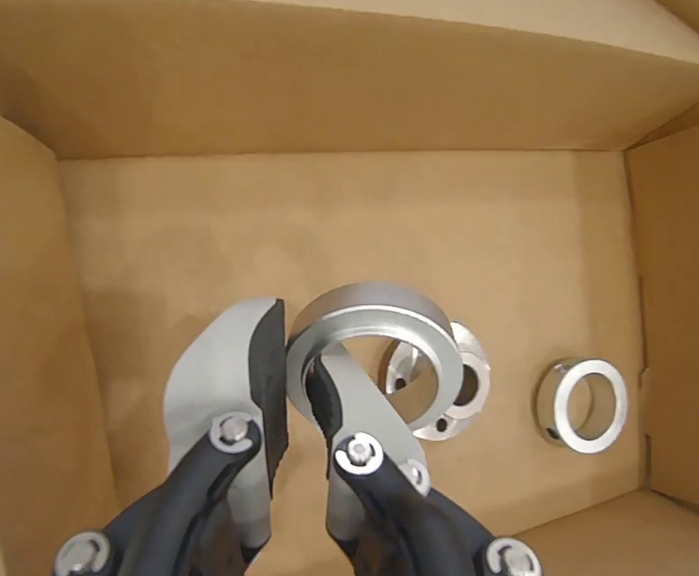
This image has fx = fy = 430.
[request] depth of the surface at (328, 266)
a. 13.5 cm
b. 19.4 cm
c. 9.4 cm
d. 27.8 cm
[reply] b.
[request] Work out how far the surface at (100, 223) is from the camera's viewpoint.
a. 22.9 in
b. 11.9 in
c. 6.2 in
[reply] c.
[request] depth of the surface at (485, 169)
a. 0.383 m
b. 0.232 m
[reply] b.
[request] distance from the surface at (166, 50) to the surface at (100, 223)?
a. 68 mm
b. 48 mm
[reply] a.
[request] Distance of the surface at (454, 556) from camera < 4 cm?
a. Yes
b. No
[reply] b.
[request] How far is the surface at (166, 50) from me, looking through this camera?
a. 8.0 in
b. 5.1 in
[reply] b.
